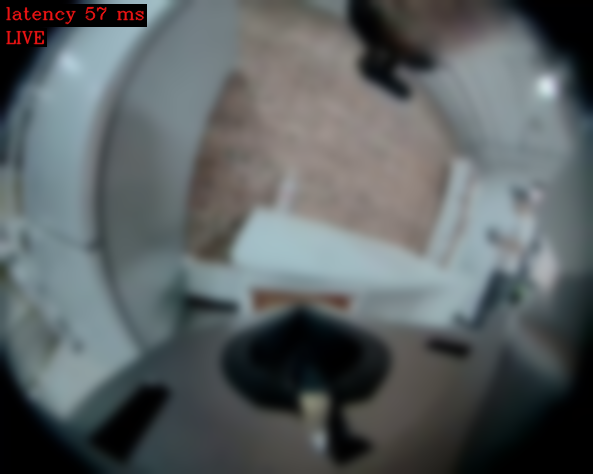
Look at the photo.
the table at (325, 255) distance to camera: 12.4 in
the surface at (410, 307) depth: 22.9 in
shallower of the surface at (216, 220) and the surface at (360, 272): The surface at (360, 272)
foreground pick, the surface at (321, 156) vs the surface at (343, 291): The surface at (343, 291)
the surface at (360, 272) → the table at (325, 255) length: 3.4 in
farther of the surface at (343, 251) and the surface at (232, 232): The surface at (232, 232)
